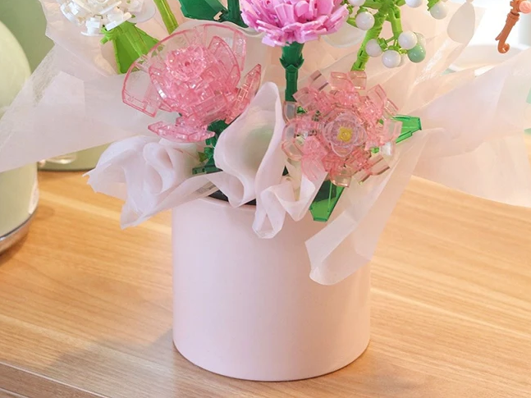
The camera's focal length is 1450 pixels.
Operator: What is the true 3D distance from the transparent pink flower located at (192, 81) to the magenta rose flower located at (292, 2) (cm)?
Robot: 10.2
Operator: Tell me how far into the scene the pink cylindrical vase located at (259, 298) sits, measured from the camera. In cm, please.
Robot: 94.7
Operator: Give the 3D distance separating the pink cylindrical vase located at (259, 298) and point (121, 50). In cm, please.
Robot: 18.5
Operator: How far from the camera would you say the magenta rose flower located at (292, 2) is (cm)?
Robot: 79.7
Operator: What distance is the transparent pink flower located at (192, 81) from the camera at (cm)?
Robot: 86.7
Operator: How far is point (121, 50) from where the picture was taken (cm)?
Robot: 94.7
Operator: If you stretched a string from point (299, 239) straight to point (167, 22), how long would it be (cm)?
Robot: 16.4
